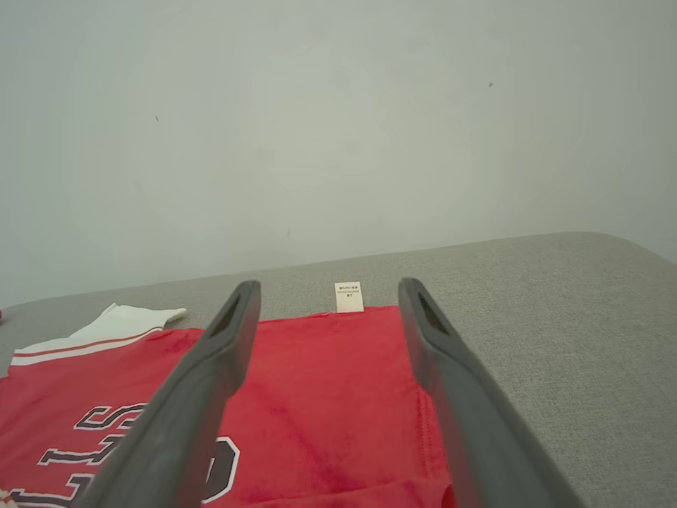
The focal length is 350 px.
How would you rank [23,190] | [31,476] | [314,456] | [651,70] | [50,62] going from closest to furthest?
1. [314,456]
2. [31,476]
3. [651,70]
4. [50,62]
5. [23,190]

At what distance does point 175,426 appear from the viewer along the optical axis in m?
0.06

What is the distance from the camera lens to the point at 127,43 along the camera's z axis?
57.8cm

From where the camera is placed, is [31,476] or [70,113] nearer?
[31,476]

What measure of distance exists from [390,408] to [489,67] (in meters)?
0.54

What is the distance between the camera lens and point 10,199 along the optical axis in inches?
27.28

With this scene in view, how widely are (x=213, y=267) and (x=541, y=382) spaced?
622mm

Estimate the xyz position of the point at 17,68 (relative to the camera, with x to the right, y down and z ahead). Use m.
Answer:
(-0.561, -0.325, 0.605)

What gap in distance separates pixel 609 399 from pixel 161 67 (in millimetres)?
722

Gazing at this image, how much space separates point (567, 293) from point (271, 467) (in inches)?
12.09

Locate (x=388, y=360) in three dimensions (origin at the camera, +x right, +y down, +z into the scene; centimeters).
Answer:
(4.1, 8.6, 27.2)

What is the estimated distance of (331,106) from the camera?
1.910 ft

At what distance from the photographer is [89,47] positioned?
1.919ft

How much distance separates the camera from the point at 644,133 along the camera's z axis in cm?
55.1

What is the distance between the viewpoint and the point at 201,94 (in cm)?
59.4

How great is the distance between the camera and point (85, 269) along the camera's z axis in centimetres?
73.6

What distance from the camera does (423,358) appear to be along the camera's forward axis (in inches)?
3.34

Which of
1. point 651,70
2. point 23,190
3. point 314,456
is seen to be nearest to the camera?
point 314,456

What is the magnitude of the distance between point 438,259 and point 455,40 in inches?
13.67

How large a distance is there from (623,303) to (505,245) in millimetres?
171

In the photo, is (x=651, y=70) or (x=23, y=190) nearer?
(x=651, y=70)

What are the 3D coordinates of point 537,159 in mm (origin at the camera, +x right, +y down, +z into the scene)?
(335, -158, 581)

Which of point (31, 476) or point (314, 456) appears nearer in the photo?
point (314, 456)
